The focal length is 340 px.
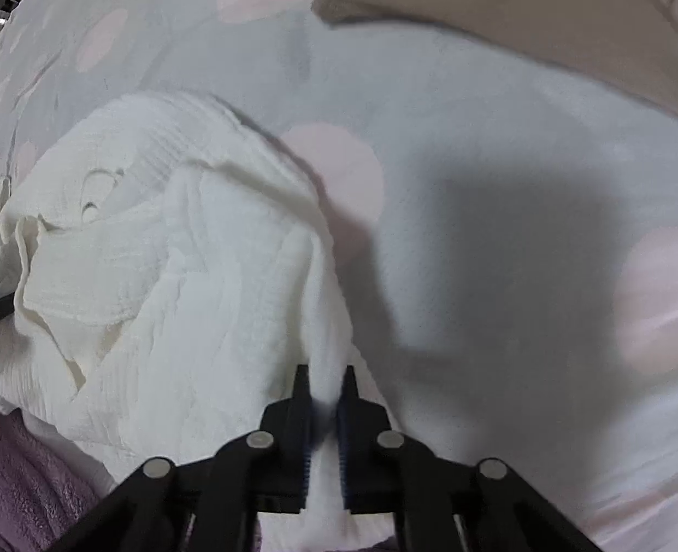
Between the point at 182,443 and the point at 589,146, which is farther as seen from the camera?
the point at 182,443

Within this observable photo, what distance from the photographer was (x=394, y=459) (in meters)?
0.070

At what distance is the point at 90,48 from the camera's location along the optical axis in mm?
224

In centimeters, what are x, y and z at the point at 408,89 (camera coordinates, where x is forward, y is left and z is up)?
(15.2, -3.7, 9.6)

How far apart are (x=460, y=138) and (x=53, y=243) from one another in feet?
0.902

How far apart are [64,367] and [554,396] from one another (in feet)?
1.056

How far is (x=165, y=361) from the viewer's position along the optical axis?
16.1 centimetres

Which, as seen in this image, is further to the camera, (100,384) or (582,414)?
(100,384)

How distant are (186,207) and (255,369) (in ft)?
0.267

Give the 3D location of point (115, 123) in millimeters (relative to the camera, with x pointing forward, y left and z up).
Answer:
(172, 149, 104)

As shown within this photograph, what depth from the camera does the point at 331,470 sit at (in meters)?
0.105

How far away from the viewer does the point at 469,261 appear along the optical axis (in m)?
0.150

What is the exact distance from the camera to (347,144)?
0.163 meters

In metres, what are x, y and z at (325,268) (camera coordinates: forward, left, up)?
(0.119, 0.005, 0.003)

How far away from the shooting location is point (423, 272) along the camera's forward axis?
156 mm

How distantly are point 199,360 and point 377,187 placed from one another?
4.80 inches

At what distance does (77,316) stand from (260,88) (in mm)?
187

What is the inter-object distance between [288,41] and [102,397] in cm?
25.4

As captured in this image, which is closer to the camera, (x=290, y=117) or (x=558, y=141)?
(x=558, y=141)

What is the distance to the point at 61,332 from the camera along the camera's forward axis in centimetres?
18.0

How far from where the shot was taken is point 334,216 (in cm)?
16.7
